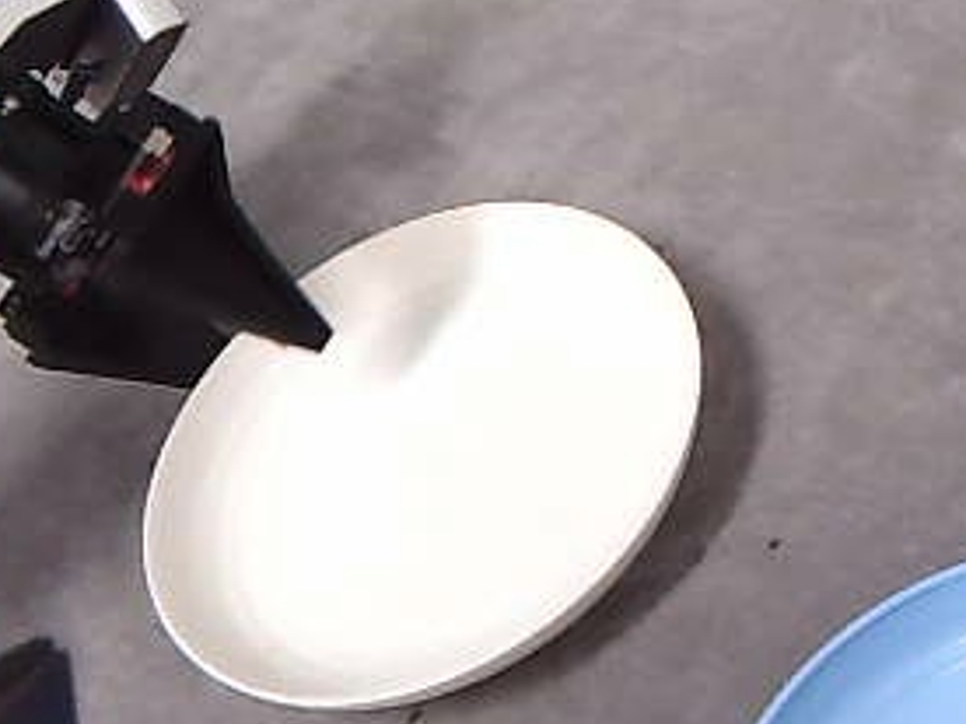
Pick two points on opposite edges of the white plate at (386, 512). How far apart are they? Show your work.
True size: about 19.8 cm
Opposite edges: (210, 675), (643, 242)
Size in the image = sqrt((643 - 210)^2 + (675 - 242)^2) = 612 px
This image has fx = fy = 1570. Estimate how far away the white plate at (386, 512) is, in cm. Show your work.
Depth = focal length * true size / size in the image = 1570 * 19.8 / 612 = 50.8 cm
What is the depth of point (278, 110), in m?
0.71
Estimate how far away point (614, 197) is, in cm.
59.9
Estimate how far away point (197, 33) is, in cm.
77.5
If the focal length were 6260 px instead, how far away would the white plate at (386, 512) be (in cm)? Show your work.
Depth = focal length * true size / size in the image = 6260 * 19.8 / 612 = 202.5 cm
